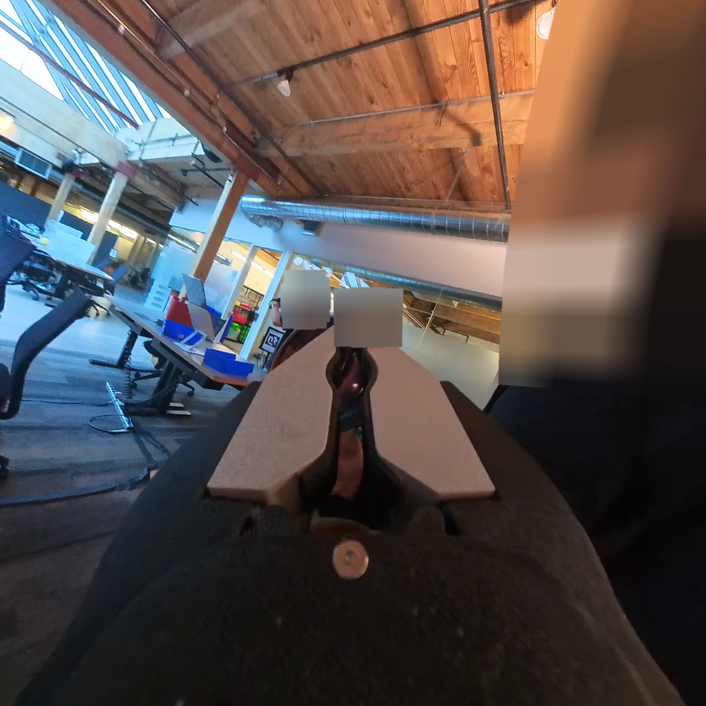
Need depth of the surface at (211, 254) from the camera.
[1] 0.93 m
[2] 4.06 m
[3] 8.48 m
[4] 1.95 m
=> [2]
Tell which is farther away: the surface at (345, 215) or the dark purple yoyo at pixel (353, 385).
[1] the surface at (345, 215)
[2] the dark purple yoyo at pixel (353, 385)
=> [1]
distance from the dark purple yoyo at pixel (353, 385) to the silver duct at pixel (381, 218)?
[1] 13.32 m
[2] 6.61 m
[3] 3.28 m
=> [3]
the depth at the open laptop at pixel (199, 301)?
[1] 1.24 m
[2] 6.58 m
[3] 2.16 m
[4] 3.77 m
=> [3]
